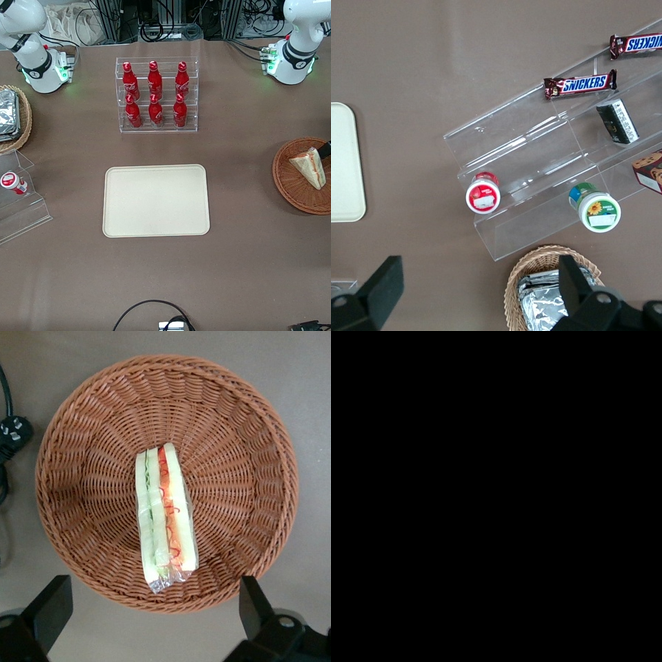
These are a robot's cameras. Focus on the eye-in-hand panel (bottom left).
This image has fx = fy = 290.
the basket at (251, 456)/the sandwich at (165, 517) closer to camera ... The sandwich
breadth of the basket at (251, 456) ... 28.9 cm
